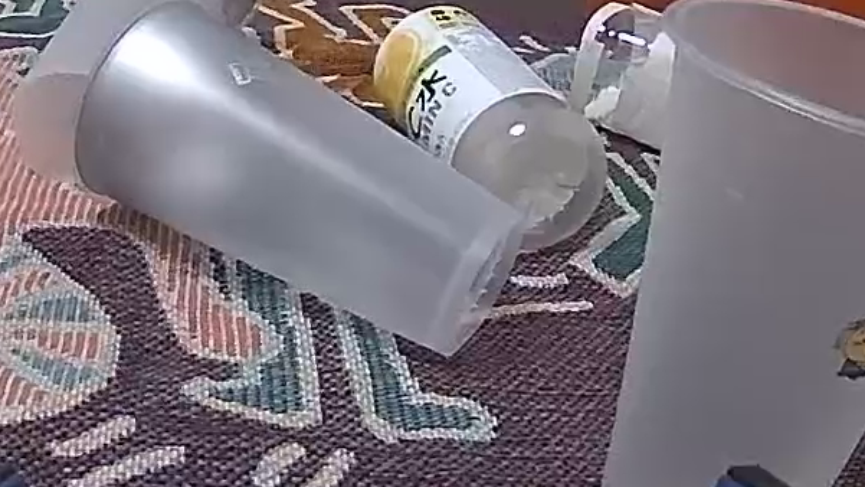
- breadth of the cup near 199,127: 6.4 cm.
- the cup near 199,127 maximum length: 15.6 cm.
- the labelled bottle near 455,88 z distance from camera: 43.1 cm.
